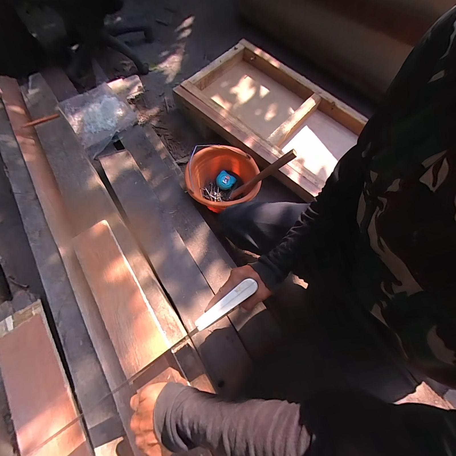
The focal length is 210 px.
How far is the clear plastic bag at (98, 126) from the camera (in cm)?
92.9
